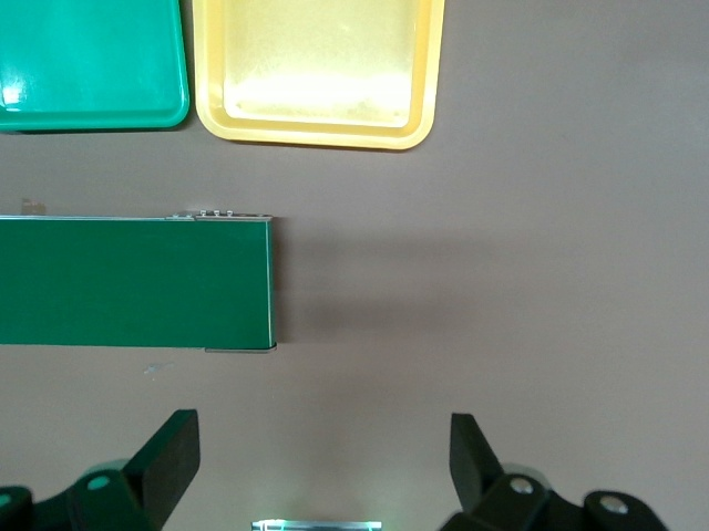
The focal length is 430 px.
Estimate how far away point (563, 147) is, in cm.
51.2
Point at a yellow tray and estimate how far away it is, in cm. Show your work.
Pixel: (326, 72)
Endpoints: (196, 74), (437, 74)
Apparent size = 437 − 196 = 241 px
Real size ≈ 26.4 cm
Distance = focal length × real size / apparent size = 430 × 26.4 / 241 = 47.1 cm
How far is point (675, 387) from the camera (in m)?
0.59
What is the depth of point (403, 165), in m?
0.52
